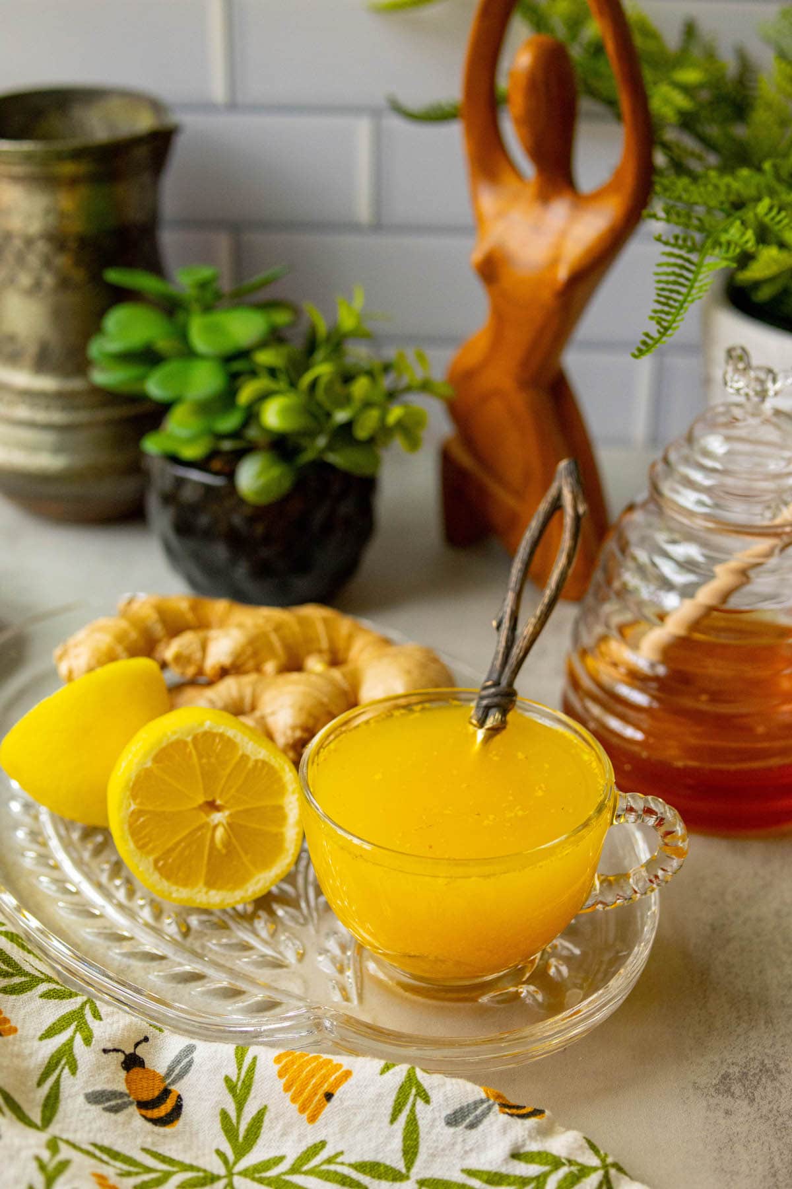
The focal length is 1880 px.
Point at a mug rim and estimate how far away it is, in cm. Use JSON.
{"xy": [464, 698], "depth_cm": 56.9}
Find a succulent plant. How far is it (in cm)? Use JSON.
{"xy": [255, 380], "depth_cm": 68.1}
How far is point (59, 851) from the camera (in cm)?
58.3
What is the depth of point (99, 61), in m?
0.809
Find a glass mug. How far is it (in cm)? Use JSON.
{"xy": [478, 893], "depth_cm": 49.7}
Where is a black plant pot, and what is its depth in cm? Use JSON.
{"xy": [260, 534], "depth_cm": 69.2}
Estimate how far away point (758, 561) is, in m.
0.584
